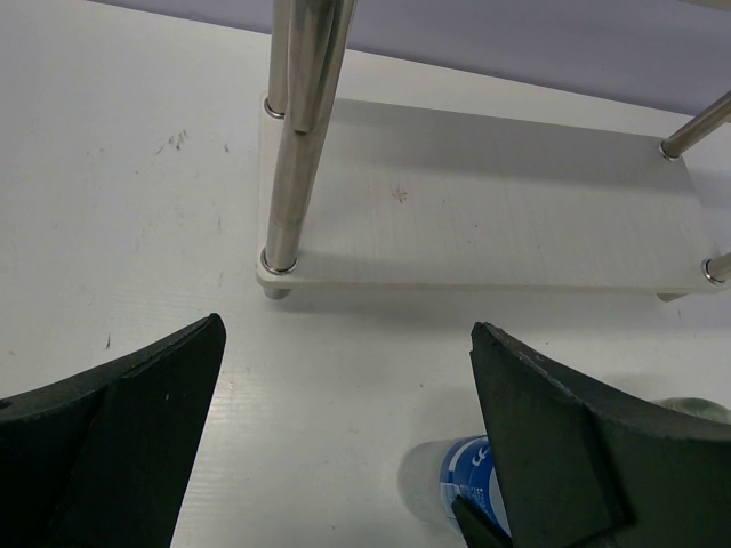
If I wanted my jaws lined up with the cream board seen at <432, 199>, how far would I slide sideways? In m, please. Roughly is fine.
right by 0.07 metres
How far is the shiny metal leg seen at <321, 22> from my fingertips? In m, please. Roughly is fine.
0.11 metres
Teleop check — nudging the hand 0.5 metres forward, would it still be short of the cream board seen at <432, 199>?
no
